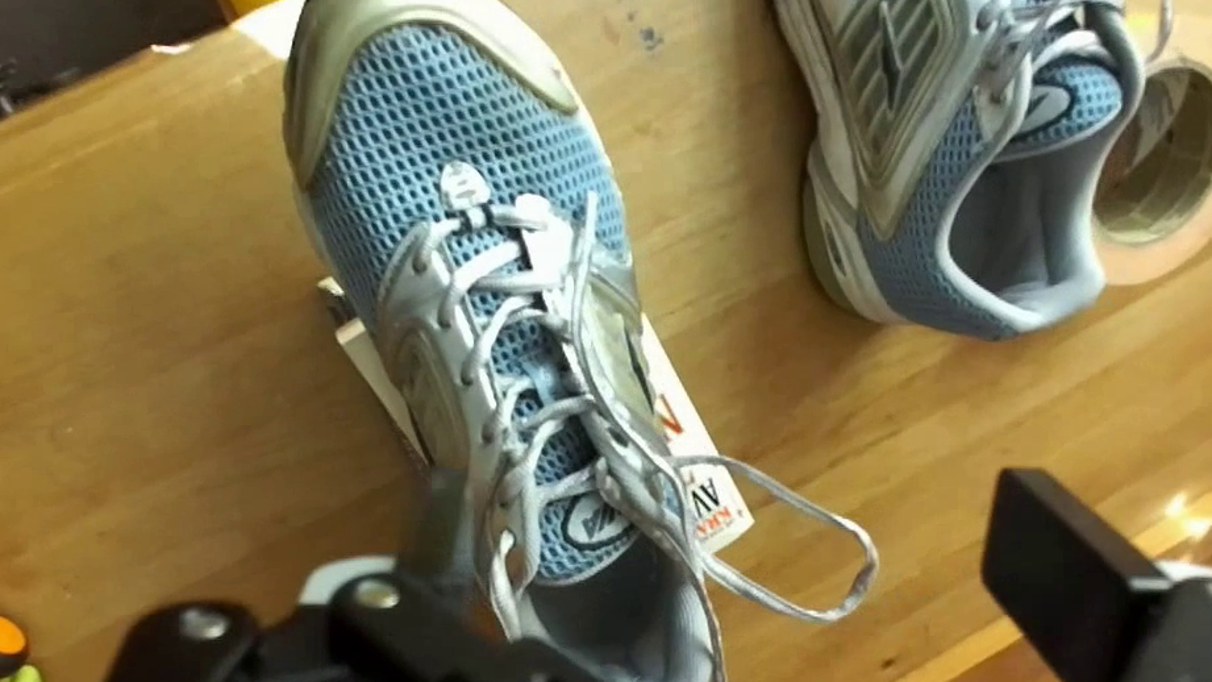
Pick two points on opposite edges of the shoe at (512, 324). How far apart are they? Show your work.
Actual size: about 23.2 cm
Opposite edges: (304, 3), (717, 639)
Size in the image = sqrt((717 - 304)^2 + (639 - 3)^2) = 758 px
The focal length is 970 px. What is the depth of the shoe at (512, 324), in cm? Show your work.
Depth = focal length * actual size / size in the image = 970 * 23.2 / 758 = 29.7 cm
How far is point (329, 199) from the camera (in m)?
0.288
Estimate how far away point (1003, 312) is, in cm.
37.1
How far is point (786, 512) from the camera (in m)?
0.502
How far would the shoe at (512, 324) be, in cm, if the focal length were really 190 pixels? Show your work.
Depth = focal length * actual size / size in the image = 190 * 23.2 / 758 = 5.8 cm
